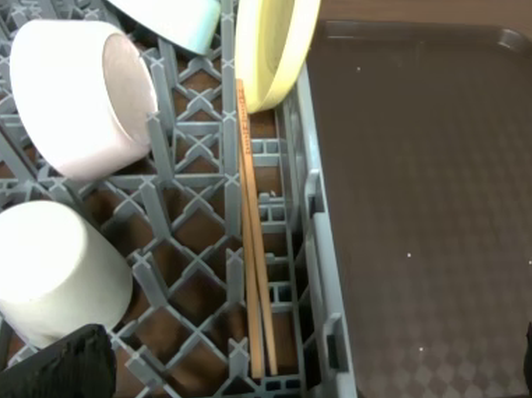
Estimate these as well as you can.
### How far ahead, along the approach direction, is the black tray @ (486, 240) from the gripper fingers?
Close to 271 mm.

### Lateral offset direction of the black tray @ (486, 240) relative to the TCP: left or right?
Going by the photo, right.

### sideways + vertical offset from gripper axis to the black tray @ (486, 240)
Go 155 mm right and 150 mm down.

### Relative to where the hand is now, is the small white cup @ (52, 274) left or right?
Confirmed: left.

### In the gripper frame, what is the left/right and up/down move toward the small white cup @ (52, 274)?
It's 136 mm left and 74 mm down.

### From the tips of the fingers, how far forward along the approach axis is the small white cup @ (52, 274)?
121 mm.

